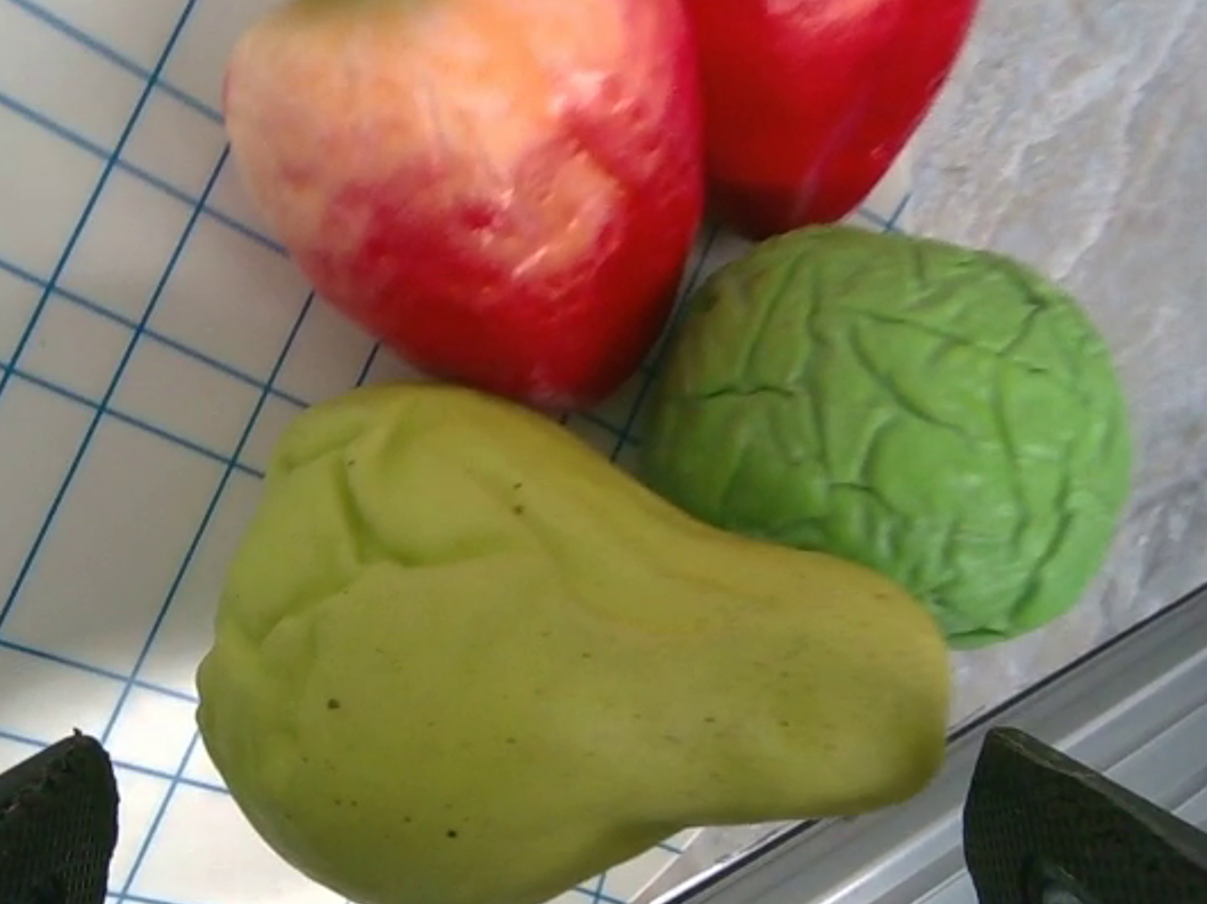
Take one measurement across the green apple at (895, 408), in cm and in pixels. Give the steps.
Real size ~ 6.5 cm
Endpoints: (691, 304), (1117, 521)
Apparent size = sqrt((1117 - 691)**2 + (521 - 304)**2) = 478 px
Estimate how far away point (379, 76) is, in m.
0.09
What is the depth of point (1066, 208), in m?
0.21
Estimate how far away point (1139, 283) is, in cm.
22.8
